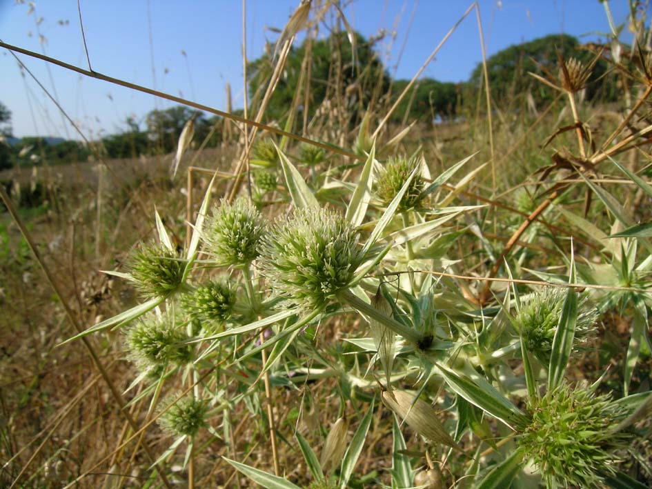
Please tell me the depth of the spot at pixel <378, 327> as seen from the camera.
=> 10.0 cm.
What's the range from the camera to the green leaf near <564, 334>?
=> 9.7 cm.
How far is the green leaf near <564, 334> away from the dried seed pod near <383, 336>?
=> 3.7 cm.
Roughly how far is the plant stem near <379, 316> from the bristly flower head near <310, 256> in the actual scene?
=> 1.9 cm.
